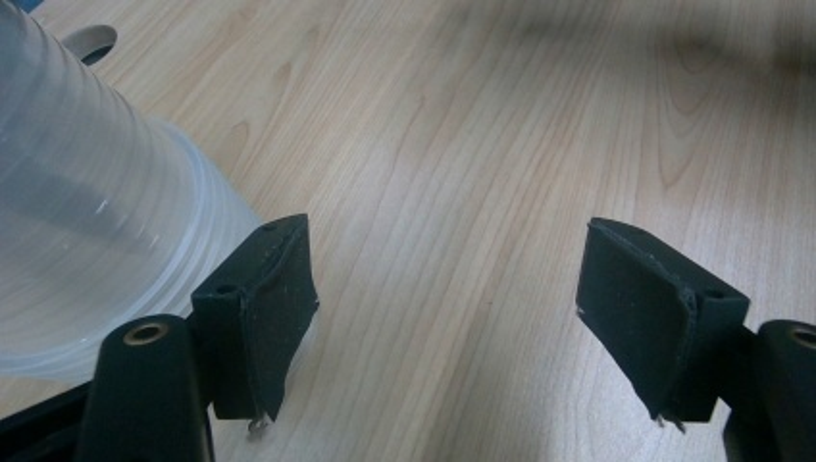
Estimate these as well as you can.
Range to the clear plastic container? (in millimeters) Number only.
84
